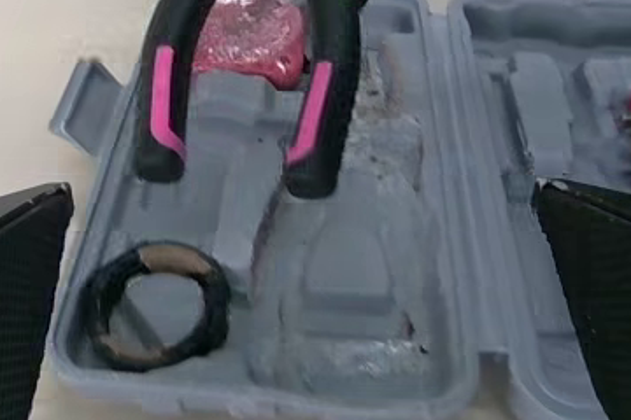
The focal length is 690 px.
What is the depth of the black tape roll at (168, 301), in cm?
20.5
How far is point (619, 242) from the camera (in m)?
0.079
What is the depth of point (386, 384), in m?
0.201
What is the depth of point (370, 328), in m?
0.212
